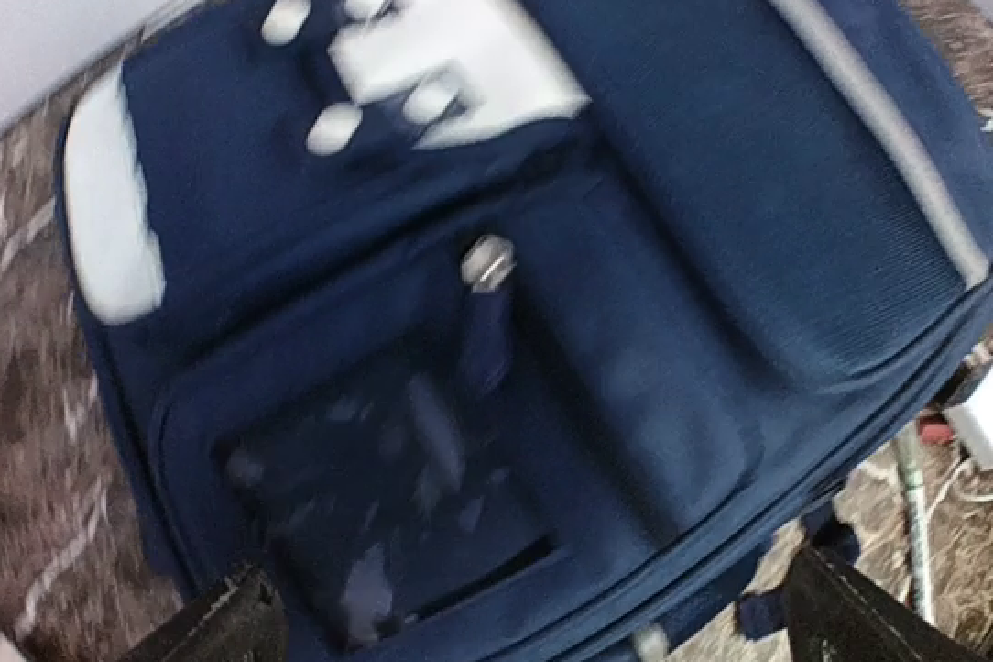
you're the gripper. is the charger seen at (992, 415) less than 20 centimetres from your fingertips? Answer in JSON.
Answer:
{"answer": false}
